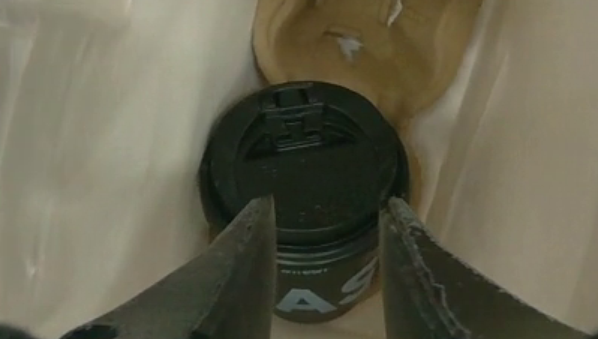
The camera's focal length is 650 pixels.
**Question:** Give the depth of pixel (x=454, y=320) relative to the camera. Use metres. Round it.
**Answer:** 0.08 metres

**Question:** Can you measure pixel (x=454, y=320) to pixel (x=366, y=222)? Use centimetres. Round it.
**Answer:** 15 centimetres

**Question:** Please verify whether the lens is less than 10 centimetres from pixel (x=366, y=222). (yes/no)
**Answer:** no

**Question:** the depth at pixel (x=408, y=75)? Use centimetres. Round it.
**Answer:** 27 centimetres

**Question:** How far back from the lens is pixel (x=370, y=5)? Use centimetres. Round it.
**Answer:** 27 centimetres

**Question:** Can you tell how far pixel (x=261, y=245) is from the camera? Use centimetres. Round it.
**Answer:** 12 centimetres

